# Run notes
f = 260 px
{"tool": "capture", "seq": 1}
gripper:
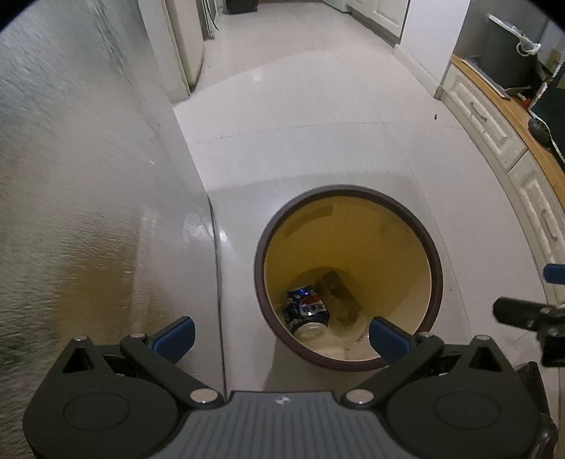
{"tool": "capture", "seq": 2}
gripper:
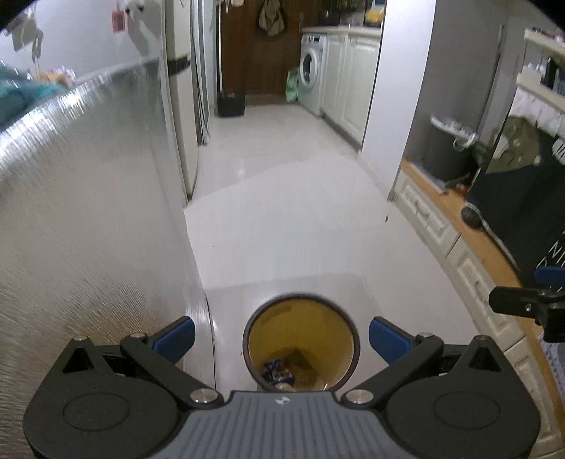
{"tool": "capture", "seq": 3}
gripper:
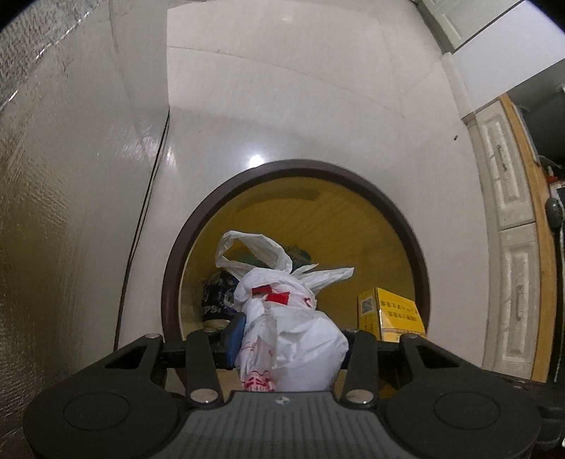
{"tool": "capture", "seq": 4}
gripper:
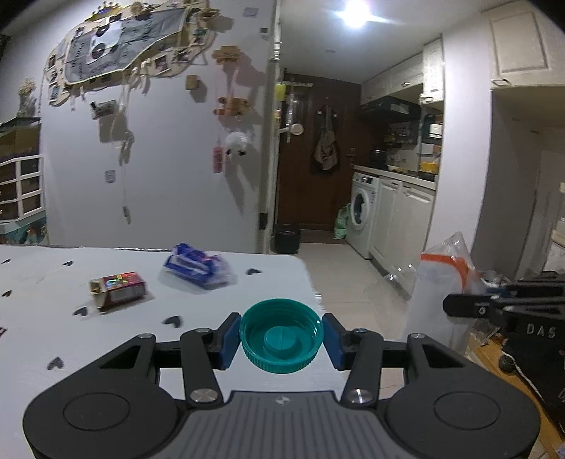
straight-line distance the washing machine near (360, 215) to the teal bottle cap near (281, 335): 264 centimetres
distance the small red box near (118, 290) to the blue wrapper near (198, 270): 14 centimetres
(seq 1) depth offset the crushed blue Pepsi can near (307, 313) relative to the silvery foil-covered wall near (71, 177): 38 centimetres
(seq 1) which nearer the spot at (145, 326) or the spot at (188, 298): the spot at (145, 326)
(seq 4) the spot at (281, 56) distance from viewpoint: 202 centimetres
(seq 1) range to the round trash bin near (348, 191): 36 centimetres
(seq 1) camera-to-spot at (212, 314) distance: 48 centimetres
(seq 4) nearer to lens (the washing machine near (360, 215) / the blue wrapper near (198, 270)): the blue wrapper
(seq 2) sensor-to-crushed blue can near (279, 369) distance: 69 centimetres
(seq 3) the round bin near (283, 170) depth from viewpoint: 21 centimetres
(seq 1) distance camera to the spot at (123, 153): 19 centimetres
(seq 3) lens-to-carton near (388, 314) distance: 19 centimetres
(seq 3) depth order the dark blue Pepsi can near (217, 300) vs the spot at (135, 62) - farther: the dark blue Pepsi can near (217, 300)
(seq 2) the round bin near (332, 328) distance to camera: 62 centimetres
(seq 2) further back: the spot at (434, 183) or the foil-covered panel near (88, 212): the spot at (434, 183)
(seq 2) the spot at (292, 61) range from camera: 240 centimetres
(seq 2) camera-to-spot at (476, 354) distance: 7 centimetres
